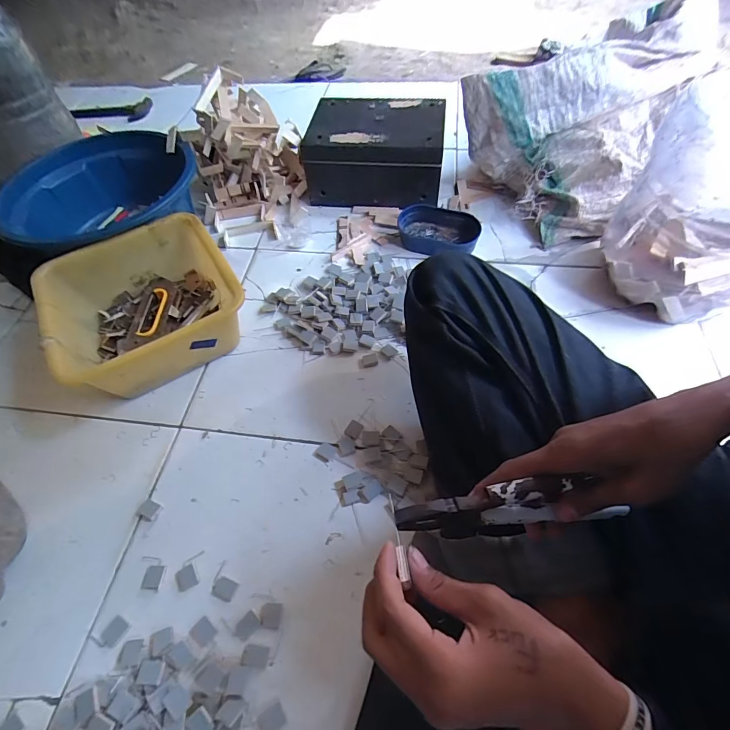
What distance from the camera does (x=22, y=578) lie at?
1.605 ft

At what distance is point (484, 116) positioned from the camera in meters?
0.701

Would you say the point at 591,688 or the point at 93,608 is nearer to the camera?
the point at 591,688

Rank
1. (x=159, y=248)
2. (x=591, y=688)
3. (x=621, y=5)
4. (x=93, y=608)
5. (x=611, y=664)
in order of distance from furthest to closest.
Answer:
1. (x=621, y=5)
2. (x=159, y=248)
3. (x=93, y=608)
4. (x=611, y=664)
5. (x=591, y=688)

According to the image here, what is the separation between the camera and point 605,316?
0.676 meters

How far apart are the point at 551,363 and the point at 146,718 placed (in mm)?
545

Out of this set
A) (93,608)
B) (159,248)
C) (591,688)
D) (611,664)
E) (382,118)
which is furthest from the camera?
(382,118)

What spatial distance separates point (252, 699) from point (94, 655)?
0.609 ft

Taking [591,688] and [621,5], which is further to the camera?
[621,5]

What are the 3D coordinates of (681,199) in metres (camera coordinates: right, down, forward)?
(0.549, -0.288, 0.690)

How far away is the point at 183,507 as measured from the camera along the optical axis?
52.6 centimetres

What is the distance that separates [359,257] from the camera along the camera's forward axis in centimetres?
77.5

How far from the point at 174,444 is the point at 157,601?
0.201 m

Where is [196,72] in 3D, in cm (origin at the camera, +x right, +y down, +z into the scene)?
(-80.5, -140.1, 190.3)

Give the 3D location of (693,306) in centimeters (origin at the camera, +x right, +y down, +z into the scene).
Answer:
(48.9, -8.7, 59.2)

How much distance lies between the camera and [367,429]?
0.572 m

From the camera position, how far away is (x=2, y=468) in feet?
1.873

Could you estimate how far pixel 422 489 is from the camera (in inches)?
20.51

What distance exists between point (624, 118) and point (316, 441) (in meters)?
0.837

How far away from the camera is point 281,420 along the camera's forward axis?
0.594 metres

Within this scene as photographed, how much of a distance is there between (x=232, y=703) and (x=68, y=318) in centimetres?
58.0

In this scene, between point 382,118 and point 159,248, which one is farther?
point 382,118

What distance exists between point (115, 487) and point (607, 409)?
61.8 cm
